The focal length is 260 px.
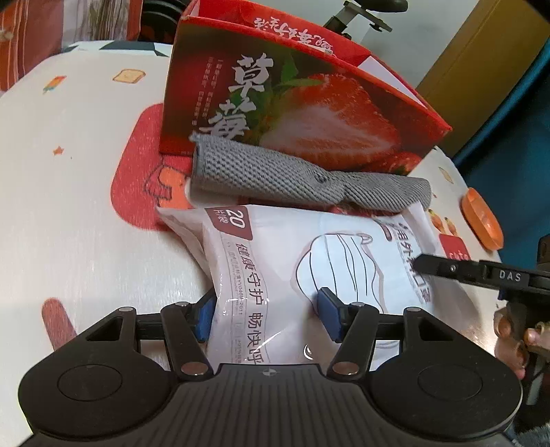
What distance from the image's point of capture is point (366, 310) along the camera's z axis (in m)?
0.10

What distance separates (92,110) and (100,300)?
0.688ft

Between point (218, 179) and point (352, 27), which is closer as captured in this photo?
point (218, 179)

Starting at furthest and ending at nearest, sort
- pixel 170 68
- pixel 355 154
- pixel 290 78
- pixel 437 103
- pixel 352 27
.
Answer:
pixel 352 27 > pixel 437 103 > pixel 355 154 > pixel 290 78 > pixel 170 68

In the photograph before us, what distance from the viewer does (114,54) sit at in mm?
285

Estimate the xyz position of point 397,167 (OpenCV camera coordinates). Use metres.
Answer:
(0.156, -0.079, 0.281)

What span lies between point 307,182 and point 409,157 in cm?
15.8

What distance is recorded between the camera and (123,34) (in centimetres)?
44.2

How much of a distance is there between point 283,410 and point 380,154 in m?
0.27

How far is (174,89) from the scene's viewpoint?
159 millimetres

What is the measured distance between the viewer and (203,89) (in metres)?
0.17

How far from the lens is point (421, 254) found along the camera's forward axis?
0.21 metres

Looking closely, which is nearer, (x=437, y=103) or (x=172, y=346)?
(x=172, y=346)

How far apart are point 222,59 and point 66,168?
6.17 inches

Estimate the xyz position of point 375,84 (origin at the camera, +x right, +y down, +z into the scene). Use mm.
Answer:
(89, -125, 179)

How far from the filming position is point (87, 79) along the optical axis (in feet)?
0.76

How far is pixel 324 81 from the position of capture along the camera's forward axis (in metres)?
0.17

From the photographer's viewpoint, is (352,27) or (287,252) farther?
(352,27)

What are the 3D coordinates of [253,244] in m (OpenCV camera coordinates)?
(-0.010, 0.007, 0.148)

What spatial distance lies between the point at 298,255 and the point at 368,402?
0.383 feet

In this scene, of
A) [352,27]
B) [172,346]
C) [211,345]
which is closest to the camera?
[172,346]

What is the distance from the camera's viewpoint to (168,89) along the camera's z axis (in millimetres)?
158
